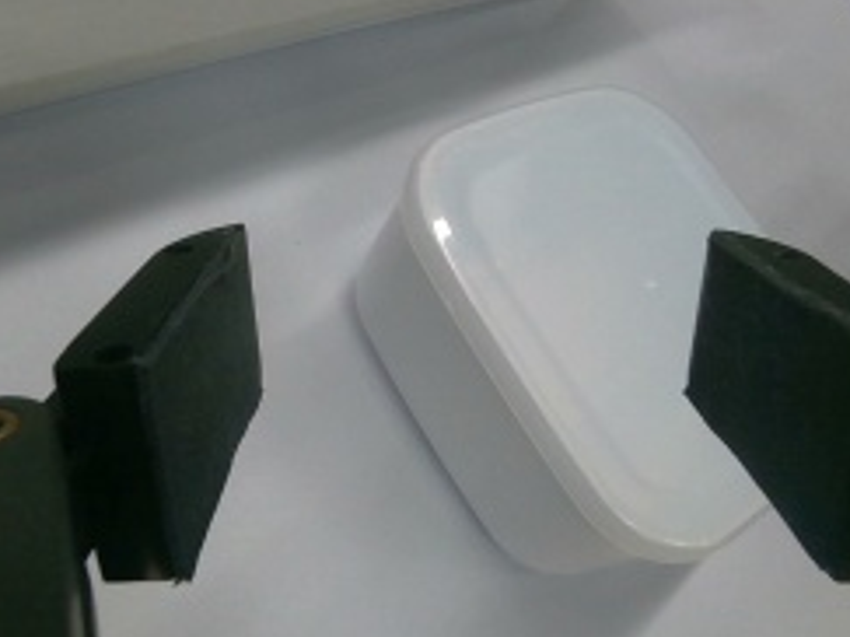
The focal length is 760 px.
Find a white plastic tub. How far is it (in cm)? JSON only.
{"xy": [526, 292], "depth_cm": 18.6}
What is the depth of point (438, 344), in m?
0.198
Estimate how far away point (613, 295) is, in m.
0.198
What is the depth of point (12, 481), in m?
0.065
